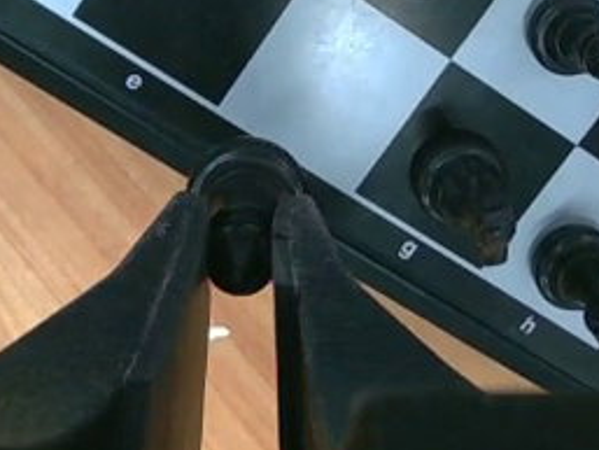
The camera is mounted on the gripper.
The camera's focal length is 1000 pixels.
In camera coordinates, pixel (x=527, y=339) has a depth of twenty-one centimetres.
Straight-line distance, pixel (x=252, y=110) to pixel (x=185, y=218): six centimetres.
Pixel (x=430, y=187) is at a depth of nineteen centimetres.
Of the two, pixel (x=185, y=218) and pixel (x=248, y=332), the one nearest the camera is pixel (x=185, y=218).
In camera coordinates, pixel (x=555, y=29) has a depth of eighteen centimetres.
Pixel (x=252, y=110) is at a depth of nineteen centimetres.
Looking through the camera, pixel (x=555, y=297) is about twenty centimetres away.
